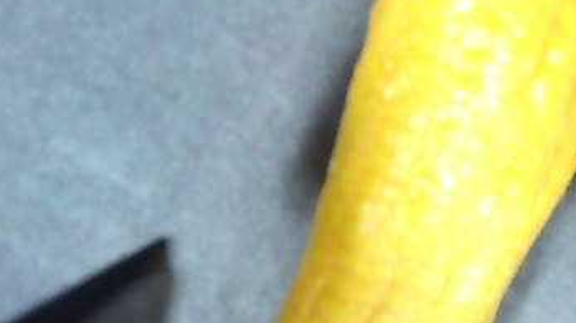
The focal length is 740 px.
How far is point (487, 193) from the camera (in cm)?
11.1
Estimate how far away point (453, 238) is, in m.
0.11
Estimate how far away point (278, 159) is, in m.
0.15
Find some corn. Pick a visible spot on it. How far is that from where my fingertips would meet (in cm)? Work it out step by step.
Where the fingertips would meet: at (396, 258), depth ≈ 13.4 cm
Corn: at (434, 218), depth ≈ 11.2 cm
Ahead = object depth - fingertip depth = 11.2 - 13.4 = -2.2 cm
Right of the fingertips ≈ 0.6 cm
Down from the fingertips ≈ -1.0 cm
Distance = √(ahead² + right² + down²) = √((-2.2)² + 0.6² + (-1.0)²) = 2.5 cm
